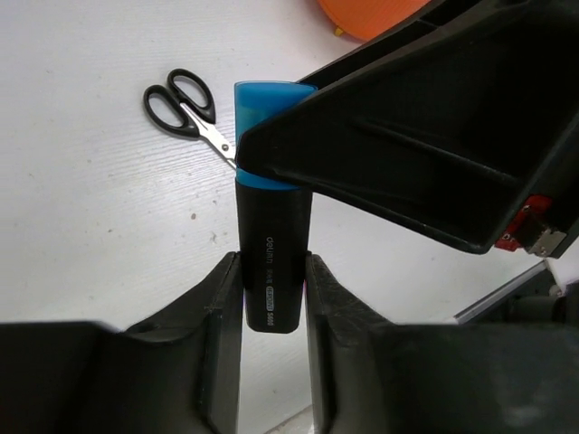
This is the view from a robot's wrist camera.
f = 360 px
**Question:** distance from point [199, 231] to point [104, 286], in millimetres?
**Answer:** 89 millimetres.

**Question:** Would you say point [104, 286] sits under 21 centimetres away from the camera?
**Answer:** No.

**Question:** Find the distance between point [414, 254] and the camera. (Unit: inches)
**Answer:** 16.6 inches.

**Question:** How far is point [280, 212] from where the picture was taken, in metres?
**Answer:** 0.129 metres.

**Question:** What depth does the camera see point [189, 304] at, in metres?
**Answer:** 0.090 metres.

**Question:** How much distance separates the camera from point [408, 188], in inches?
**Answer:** 4.3 inches.

